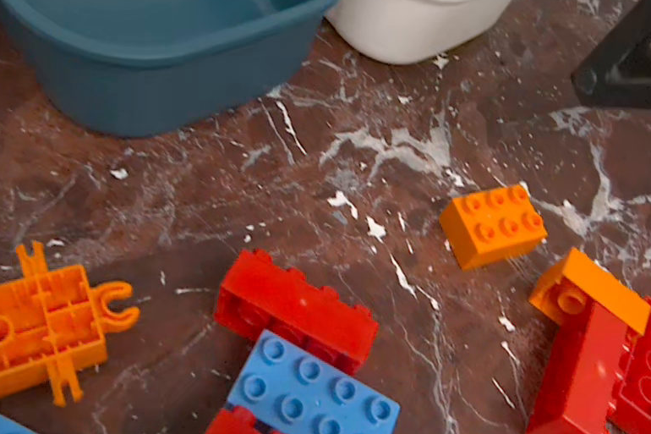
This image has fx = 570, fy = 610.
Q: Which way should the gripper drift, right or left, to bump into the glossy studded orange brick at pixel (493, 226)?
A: right
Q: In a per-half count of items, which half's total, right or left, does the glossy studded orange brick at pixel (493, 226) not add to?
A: left
